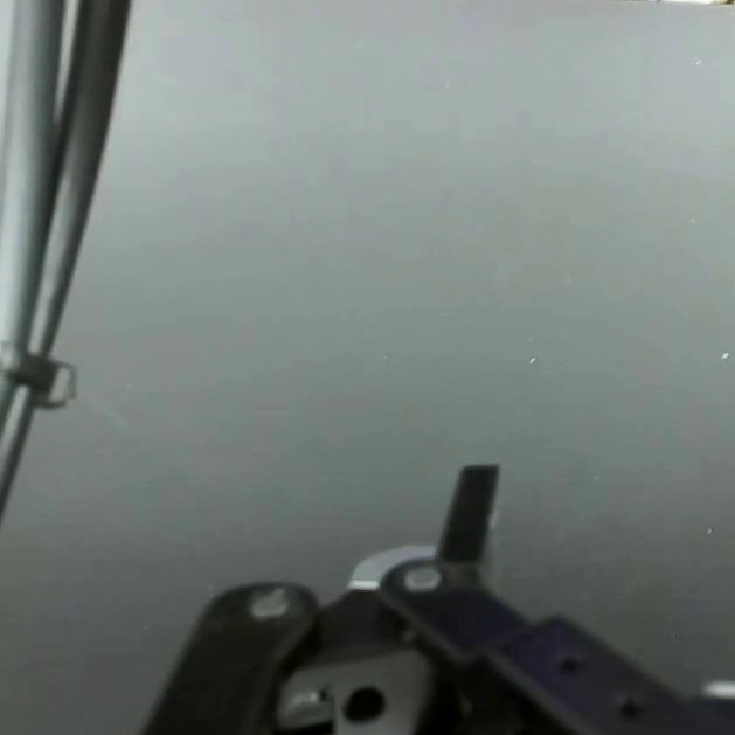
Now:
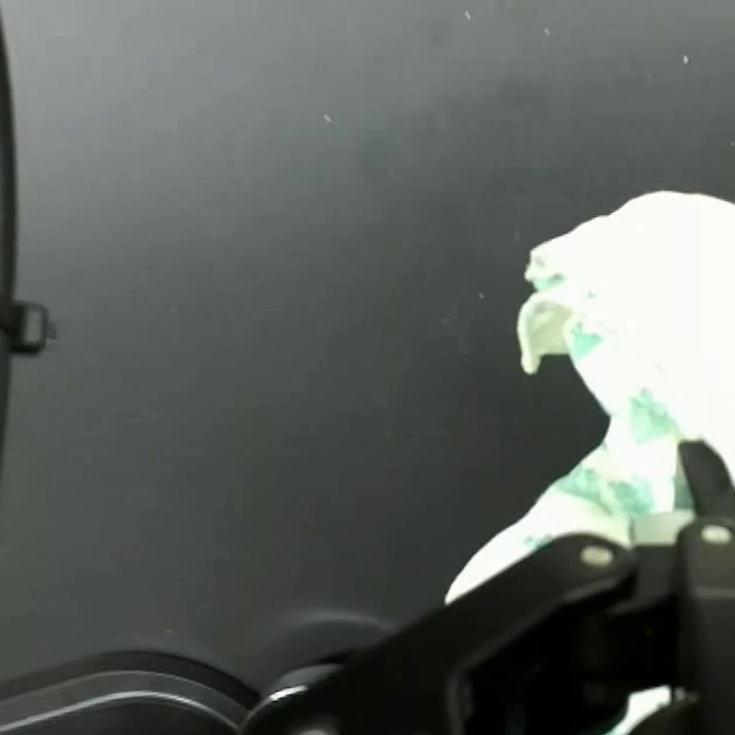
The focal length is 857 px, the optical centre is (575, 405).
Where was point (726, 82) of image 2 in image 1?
[730, 548]
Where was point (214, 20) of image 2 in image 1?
[456, 440]
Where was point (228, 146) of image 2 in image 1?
[434, 507]
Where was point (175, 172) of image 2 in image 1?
[396, 512]
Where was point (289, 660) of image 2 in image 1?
out of view
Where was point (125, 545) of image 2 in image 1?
out of view
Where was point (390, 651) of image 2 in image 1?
on the gripper
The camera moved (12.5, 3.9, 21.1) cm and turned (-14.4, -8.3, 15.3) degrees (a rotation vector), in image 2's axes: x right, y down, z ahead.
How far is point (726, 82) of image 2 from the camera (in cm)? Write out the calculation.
Same point in image 1: (730, 548)
Lens distortion: small
Corrected for the turn = (730, 548) rotated by (14.4, 8.3, -15.3) degrees = (866, 270)
Disparity in y = 270 - 82 = 188 px
Pixels from centre = 270 - 405 = -135 px
Depth = (focal length * move down - pixels from centre * move ahead) / disparity = (857 * 3.9 - (-135) * 21.1) / 188 = (3342.3 - (-2848.5)) / 188 = 6190.8 / 188 = 32.9 cm
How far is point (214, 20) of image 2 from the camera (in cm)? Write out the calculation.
Same point in image 1: (456, 440)
Lens distortion: small
Corrected for the turn = (456, 440) rotated by (14.4, 8.3, -15.3) degrees = (564, 239)
Disparity in x = 564 - 214 = 350 px
Pixels from centre = 564 - 575 = -11 px
Depth = (focal length * move right - pixels from centre * move ahead) / disparity = (857 * 12.5 - (-11) * 21.1) / 350 = (10712.5 - (-232.1)) / 350 = 10944.6 / 350 = 31.3 cm
